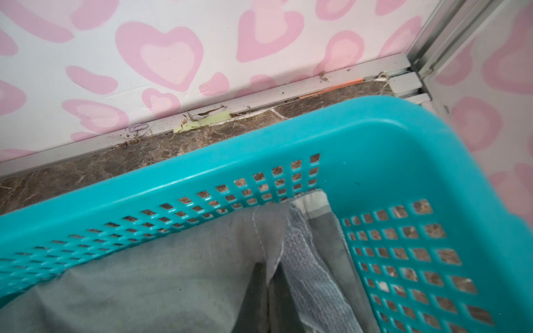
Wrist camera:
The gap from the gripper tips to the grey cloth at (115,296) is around one hundred thirty millimetres.
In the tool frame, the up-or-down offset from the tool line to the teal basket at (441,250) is seventeen millimetres up.
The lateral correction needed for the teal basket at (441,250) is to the right.
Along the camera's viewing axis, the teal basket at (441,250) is eighty-six millimetres out.
